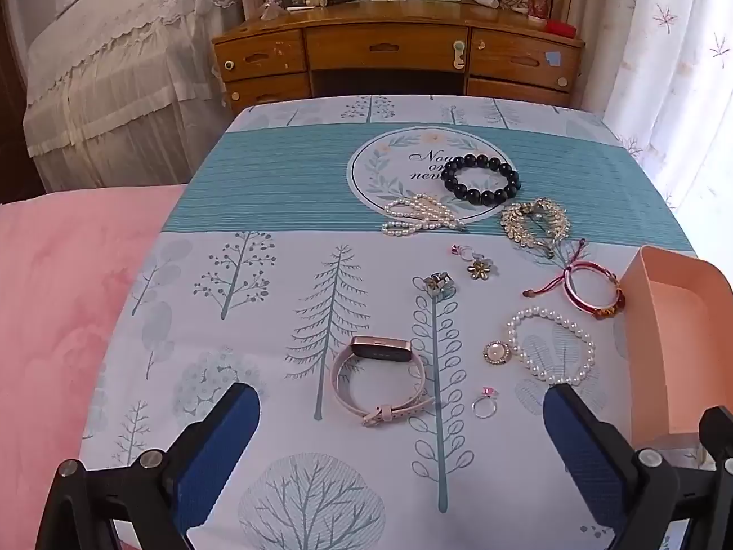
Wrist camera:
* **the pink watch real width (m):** 0.071
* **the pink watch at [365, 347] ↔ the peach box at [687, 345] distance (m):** 0.307
